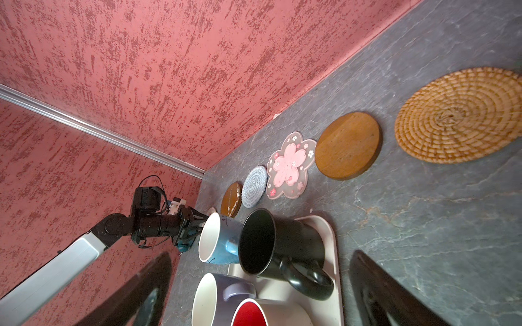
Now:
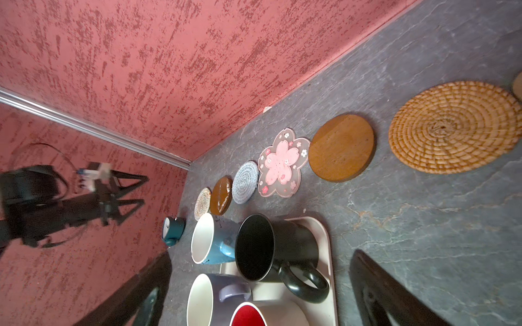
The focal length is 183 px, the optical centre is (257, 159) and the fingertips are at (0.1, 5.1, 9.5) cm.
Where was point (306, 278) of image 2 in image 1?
[310, 276]
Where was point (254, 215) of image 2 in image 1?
[257, 210]
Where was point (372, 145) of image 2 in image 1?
[378, 140]
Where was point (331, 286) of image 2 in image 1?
[336, 286]
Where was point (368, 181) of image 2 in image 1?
[375, 176]
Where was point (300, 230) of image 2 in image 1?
[306, 229]
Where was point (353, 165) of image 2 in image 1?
[359, 161]
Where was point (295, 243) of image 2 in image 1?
[300, 241]
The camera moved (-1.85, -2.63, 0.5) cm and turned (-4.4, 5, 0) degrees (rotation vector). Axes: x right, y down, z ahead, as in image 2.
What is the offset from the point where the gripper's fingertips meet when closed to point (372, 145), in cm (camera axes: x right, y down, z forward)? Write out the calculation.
Same point in image 1: (378, 140)
Lens distortion: small
Corrected for the turn = (378, 140) rotated by (4.4, -5, 0) degrees = (357, 127)
Shift in y = 127 - 145 = -18 px
Pixels from centre = 127 - 159 = -32 px
Depth = (focal length × move down - pixels from centre × move ahead) / shift = (183 × (-2.63) - (-32) × 0.5) / (-18) = (-481.29 - (-16)) / (-18) = -465.29 / (-18) = 25.8 cm
Right of the camera ≈ 16.2 cm
Down from the camera ≈ -1.8 cm
Offset = (right, down, depth) - fingertips = (16.2, -1.8, 25.8) - (0.1, 5.1, 9.5) = (16.1, -6.9, 16.3) cm
Between the fingers? no
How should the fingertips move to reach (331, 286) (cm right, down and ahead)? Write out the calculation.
Same point in image 1: (336, 286)
Lens distortion: small
Corrected for the turn = (336, 286) rotated by (4.4, -5, 0) degrees = (315, 263)
Shift in y = 263 - 286 = -23 px
Pixels from centre = 263 - 159 = 104 px
Depth = (focal length × move down - pixels from centre × move ahead) / shift = (183 × (-2.63) - 104 × 0.5) / (-23) = (-481.29 - 52) / (-23) = -533.29 / (-23) = 23.2 cm
Right of the camera ≈ 9.3 cm
Down from the camera ≈ 15.0 cm
Offset = (right, down, depth) - fingertips = (9.3, 15.0, 23.2) - (0.1, 5.1, 9.5) = (9.2, 9.9, 13.7) cm
Between the fingers? no
